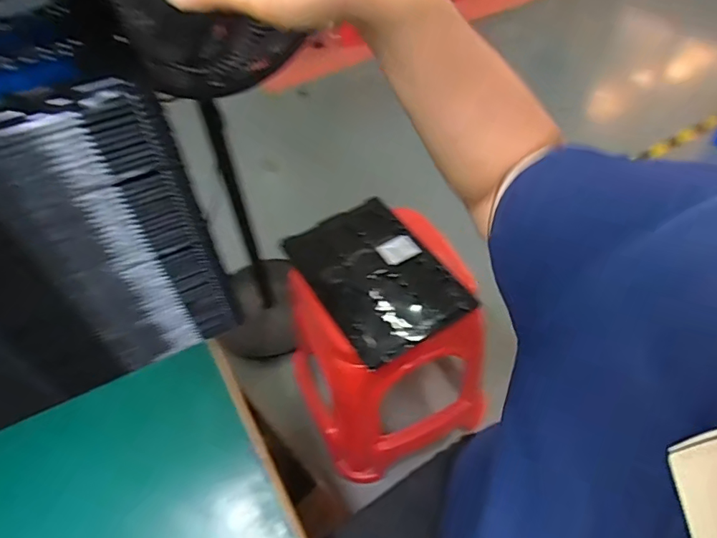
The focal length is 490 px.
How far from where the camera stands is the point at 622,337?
201mm

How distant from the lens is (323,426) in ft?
3.593

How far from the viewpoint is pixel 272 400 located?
1261 mm

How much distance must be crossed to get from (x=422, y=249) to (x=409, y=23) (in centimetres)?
65.9

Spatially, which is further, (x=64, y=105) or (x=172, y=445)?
(x=172, y=445)

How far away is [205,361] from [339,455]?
0.675 meters

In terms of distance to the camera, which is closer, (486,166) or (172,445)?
(486,166)

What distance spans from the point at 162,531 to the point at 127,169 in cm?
31.0

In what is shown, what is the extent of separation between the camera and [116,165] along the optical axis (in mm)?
368

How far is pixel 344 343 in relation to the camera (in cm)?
81.7

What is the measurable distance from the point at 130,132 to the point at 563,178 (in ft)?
0.963

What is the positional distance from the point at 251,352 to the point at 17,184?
100.9 cm

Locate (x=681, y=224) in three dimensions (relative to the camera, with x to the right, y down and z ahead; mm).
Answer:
(133, -18, 199)

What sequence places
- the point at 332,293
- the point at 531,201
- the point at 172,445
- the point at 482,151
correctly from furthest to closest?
1. the point at 332,293
2. the point at 172,445
3. the point at 482,151
4. the point at 531,201

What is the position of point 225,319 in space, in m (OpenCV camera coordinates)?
(-0.143, 0.054, 0.536)

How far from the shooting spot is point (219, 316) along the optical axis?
1.739 ft

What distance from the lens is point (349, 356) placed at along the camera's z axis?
823 millimetres

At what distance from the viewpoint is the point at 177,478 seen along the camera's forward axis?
468mm

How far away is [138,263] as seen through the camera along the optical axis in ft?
1.463

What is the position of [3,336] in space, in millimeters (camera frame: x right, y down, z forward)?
(-294, 56, 419)

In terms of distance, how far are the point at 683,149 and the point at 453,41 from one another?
1.884m

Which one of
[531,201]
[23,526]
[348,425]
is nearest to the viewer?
[531,201]
